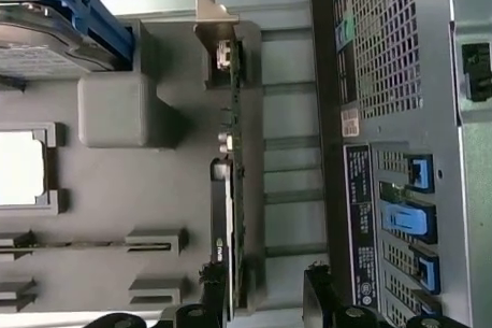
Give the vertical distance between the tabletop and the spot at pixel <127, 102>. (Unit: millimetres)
139 mm
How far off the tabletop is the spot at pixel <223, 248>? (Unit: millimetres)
68 mm
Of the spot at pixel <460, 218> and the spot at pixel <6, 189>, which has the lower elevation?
the spot at pixel <6, 189>
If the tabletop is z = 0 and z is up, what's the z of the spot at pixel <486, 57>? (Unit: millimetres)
155 mm
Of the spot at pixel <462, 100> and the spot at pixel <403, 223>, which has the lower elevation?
the spot at pixel <403, 223>
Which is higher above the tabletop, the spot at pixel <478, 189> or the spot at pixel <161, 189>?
the spot at pixel <478, 189>
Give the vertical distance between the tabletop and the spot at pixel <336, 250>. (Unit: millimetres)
0 mm
